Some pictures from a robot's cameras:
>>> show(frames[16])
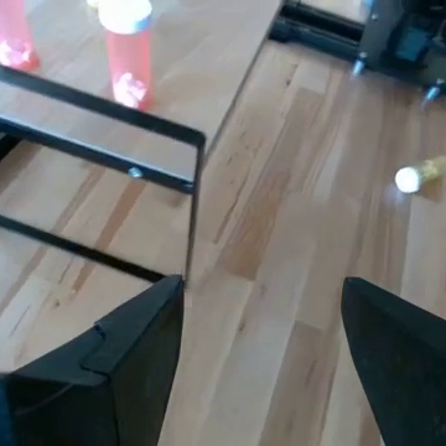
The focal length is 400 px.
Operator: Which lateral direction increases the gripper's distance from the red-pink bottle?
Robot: right
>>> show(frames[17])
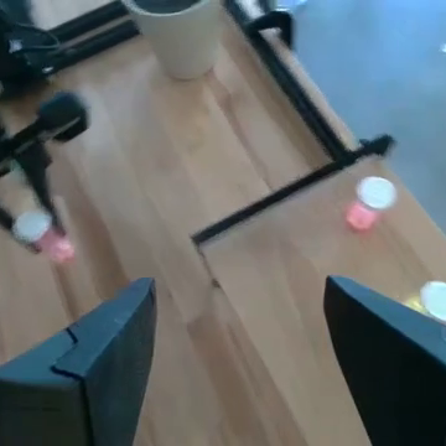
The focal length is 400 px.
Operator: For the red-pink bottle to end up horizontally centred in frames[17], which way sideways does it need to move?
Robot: left
